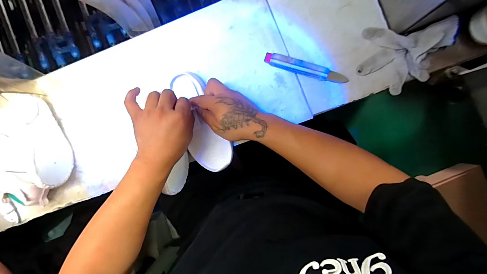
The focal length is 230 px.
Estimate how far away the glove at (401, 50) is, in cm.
43.1
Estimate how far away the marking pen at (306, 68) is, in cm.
45.3
